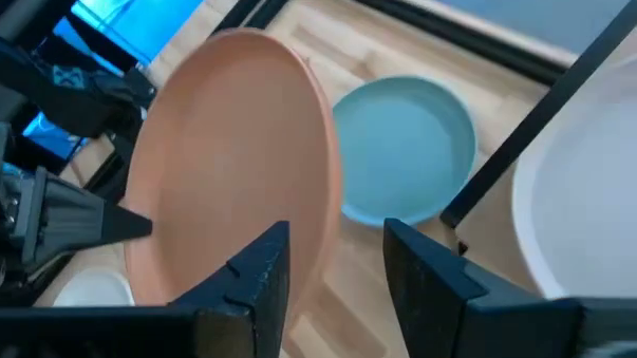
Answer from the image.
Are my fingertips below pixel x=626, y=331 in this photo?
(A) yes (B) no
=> B
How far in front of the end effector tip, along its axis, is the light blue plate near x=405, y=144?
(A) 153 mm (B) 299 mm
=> B
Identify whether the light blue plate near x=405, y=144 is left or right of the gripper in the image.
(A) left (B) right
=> B
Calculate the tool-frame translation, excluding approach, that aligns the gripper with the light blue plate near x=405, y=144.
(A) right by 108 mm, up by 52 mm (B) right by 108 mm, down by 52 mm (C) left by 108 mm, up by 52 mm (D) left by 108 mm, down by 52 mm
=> B
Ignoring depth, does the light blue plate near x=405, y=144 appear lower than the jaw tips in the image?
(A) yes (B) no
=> B
